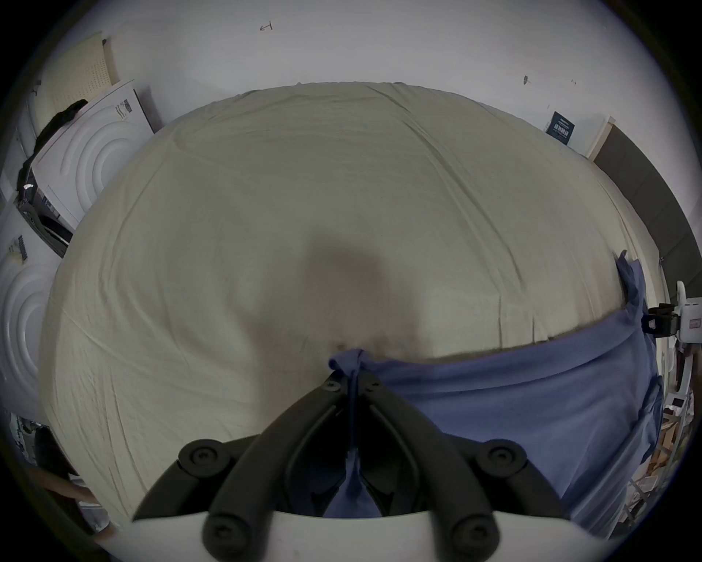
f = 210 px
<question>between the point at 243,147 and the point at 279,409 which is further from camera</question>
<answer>The point at 243,147.</answer>
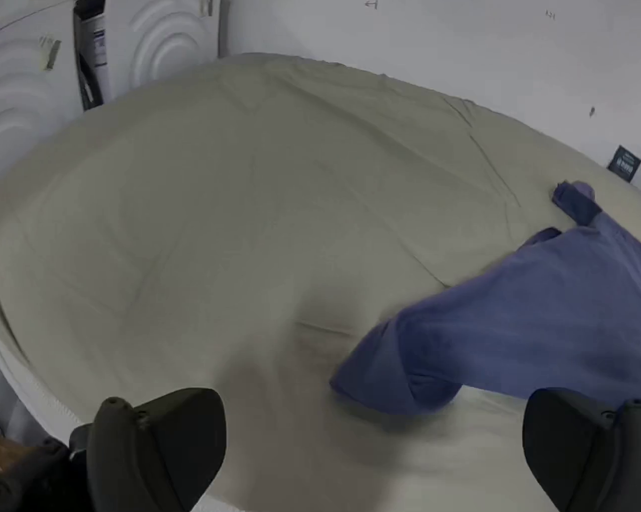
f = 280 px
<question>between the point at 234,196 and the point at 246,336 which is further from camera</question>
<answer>The point at 234,196.</answer>
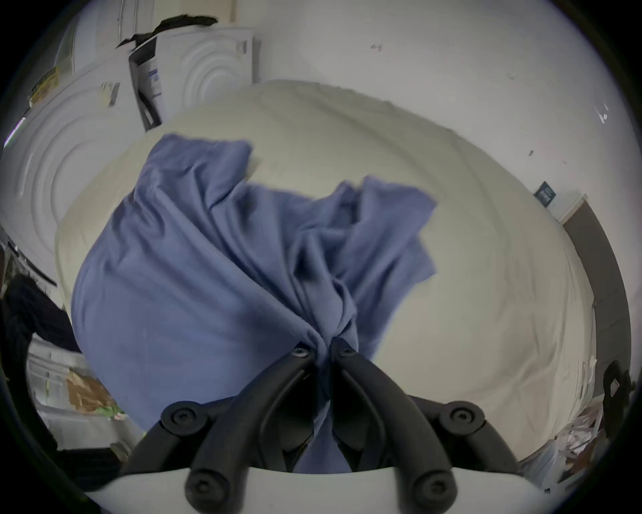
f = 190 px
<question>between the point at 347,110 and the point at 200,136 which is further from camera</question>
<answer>The point at 347,110.</answer>
